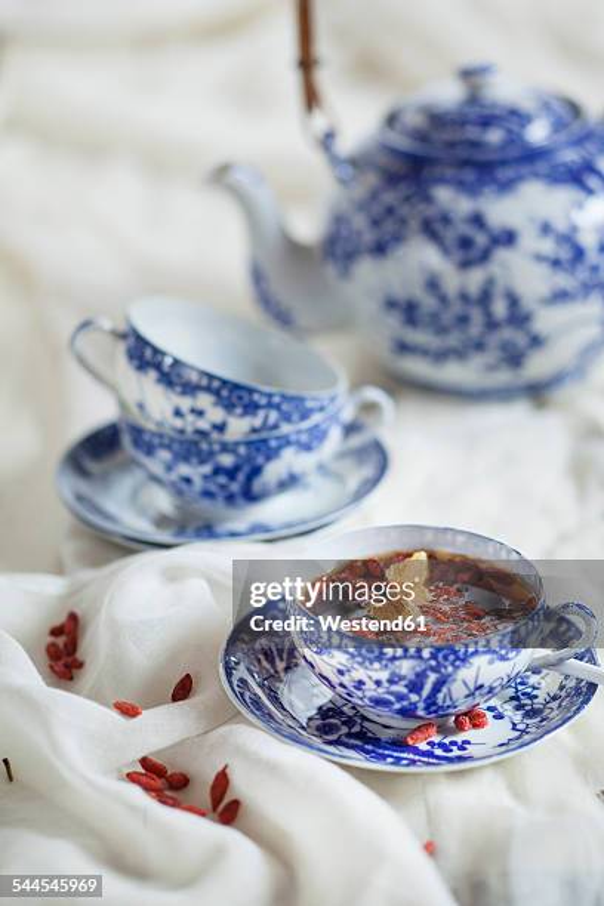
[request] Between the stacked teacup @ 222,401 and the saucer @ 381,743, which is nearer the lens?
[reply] the saucer
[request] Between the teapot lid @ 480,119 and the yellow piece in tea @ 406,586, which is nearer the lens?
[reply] the yellow piece in tea
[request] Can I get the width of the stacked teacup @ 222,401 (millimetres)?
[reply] 88 millimetres
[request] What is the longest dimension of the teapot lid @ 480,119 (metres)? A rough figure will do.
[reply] 0.11 metres
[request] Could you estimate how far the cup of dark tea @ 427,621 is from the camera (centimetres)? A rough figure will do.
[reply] 72 centimetres
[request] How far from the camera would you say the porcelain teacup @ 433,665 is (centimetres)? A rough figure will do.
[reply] 69 centimetres
